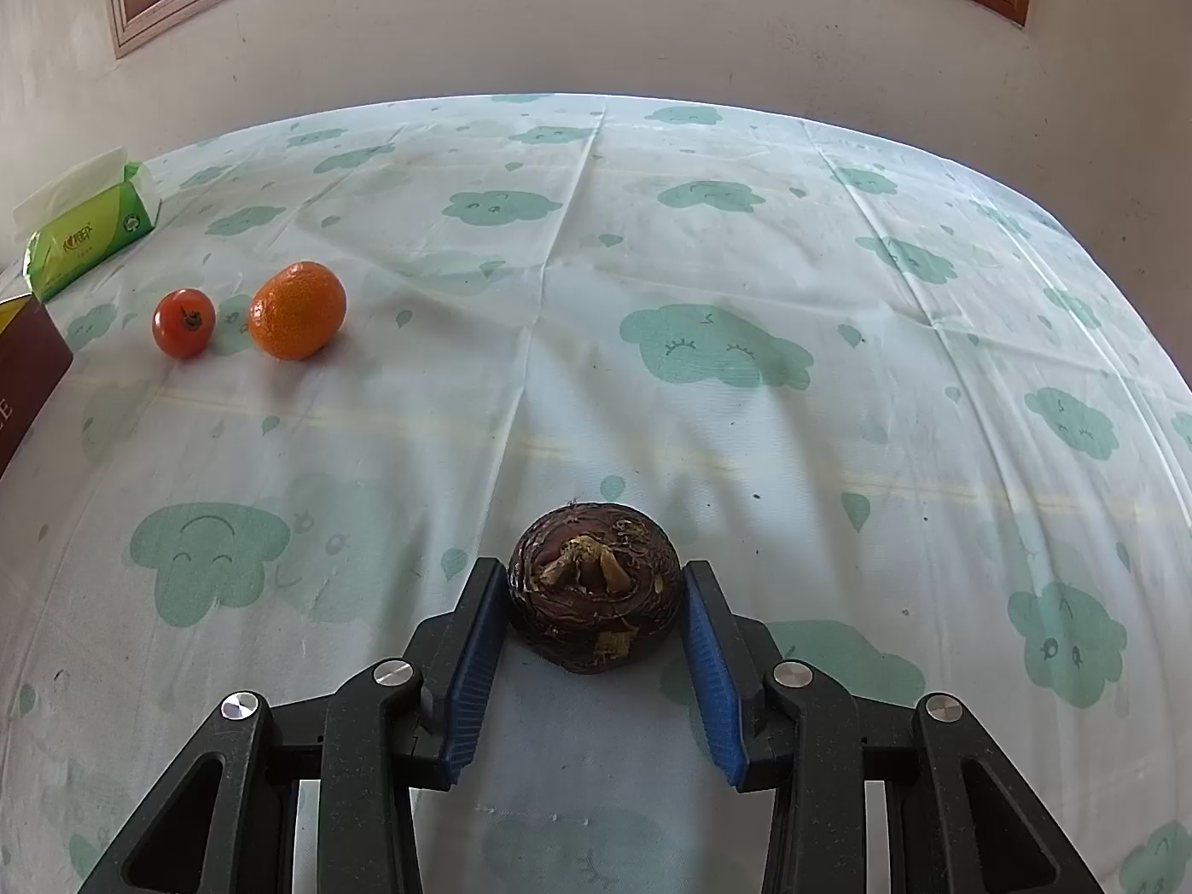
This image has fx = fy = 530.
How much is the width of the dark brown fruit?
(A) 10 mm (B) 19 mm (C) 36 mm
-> C
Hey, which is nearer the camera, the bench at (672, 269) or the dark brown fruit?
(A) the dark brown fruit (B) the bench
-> A
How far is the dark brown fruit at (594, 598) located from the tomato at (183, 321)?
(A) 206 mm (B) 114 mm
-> A
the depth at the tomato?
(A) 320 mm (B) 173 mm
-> B
